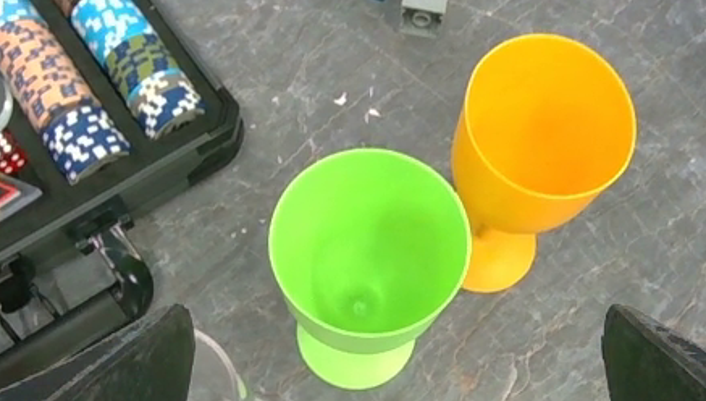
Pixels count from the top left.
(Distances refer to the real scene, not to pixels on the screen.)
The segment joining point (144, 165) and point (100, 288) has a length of 8.5 cm.
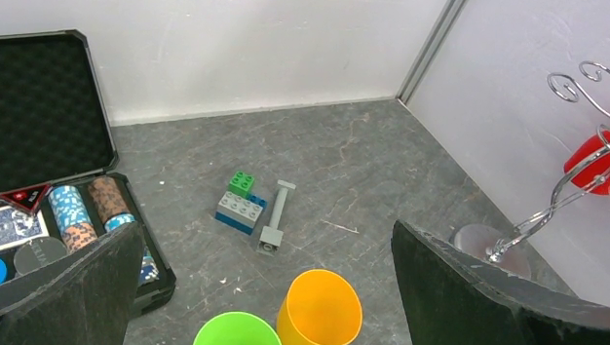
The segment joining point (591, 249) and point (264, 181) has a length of 60.9 cm.
